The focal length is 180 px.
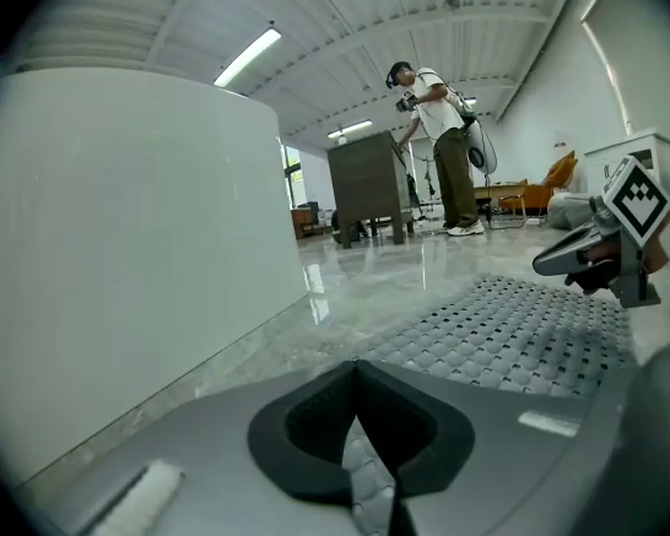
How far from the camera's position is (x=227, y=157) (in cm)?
33.8

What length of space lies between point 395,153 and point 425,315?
128.0cm

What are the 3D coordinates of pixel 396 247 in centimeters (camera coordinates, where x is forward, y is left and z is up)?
(107.5, -37.2, 12.8)

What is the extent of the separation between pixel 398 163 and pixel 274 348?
1388mm

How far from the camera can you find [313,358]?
0.891 feet

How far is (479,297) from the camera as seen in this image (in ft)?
1.040

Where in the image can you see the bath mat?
[517,331]

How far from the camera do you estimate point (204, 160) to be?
0.969ft

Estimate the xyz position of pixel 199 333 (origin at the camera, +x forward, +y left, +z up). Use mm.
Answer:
(296, 249, -116)

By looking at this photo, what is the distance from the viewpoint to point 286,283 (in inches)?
19.40

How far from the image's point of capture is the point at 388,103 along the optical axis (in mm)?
3373

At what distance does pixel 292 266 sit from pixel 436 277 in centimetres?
40.9

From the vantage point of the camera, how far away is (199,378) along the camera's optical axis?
0.254 meters

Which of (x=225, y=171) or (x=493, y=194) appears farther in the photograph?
(x=493, y=194)

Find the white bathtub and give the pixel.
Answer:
(123, 239)

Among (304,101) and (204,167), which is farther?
(304,101)

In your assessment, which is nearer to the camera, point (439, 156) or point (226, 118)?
point (226, 118)

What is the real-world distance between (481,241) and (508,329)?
87.2 centimetres

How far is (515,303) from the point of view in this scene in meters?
0.257
